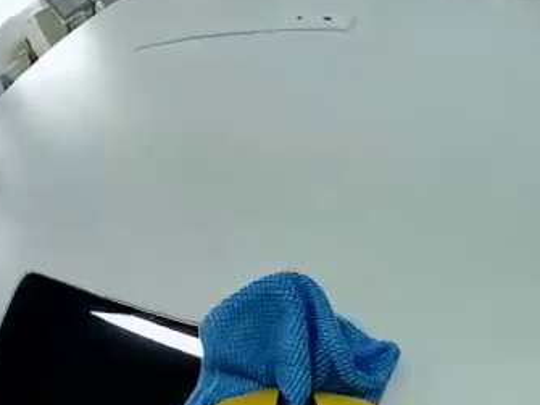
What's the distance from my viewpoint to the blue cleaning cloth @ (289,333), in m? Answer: 0.107 meters
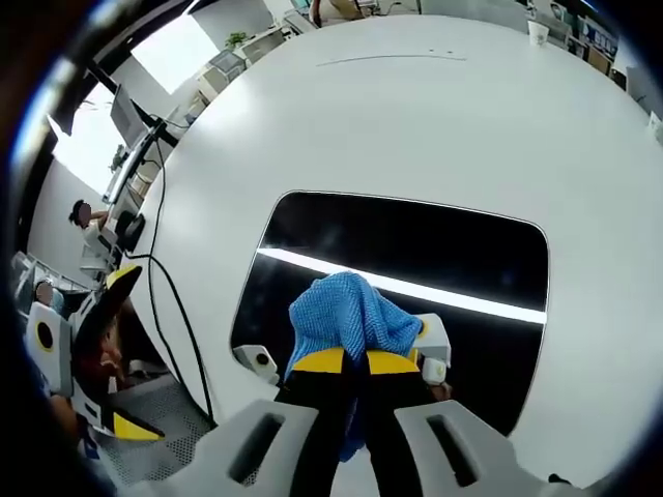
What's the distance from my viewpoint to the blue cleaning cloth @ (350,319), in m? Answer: 0.108 meters
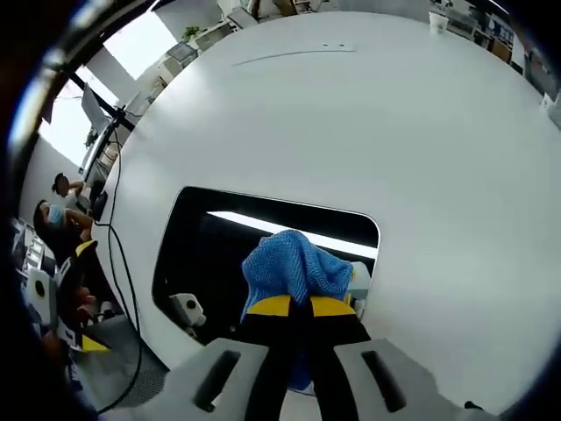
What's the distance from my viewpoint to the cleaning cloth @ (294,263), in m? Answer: 0.108 meters
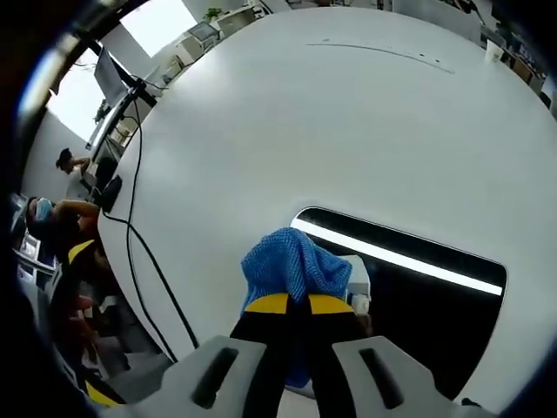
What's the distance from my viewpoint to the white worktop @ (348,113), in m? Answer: 0.174 meters
